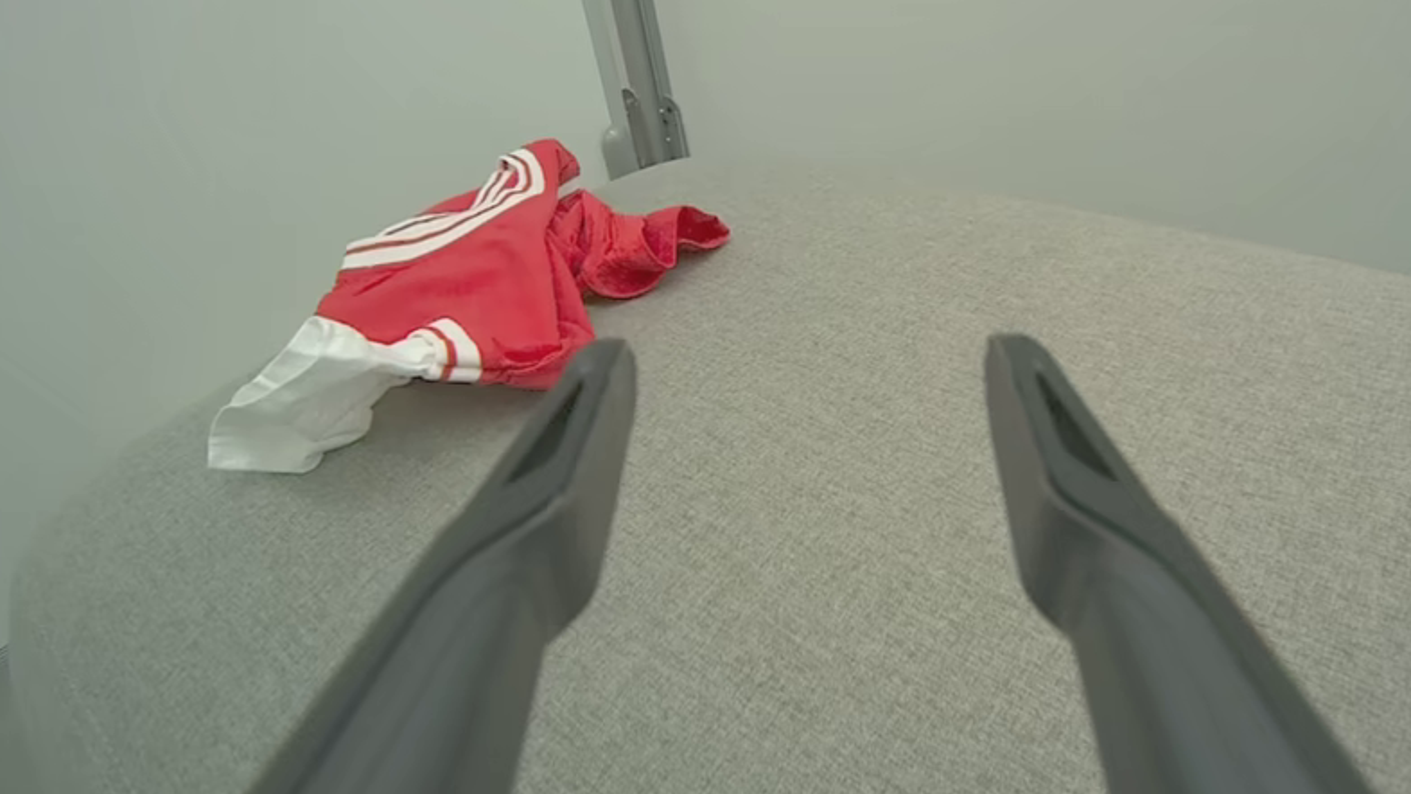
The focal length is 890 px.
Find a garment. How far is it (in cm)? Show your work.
Location: (510, 288)
Opposite edges: (208, 451), (624, 216)
Apparent size = √((624 − 208)² + (451 − 216)²) = 478 px
Real size ≈ 23.0 cm
Depth = focal length × real size ÷ apparent size = 890 × 23.0 ÷ 478 = 42.8 cm
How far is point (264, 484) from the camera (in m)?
0.395
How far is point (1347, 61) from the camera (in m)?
0.676
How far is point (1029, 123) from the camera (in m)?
0.876
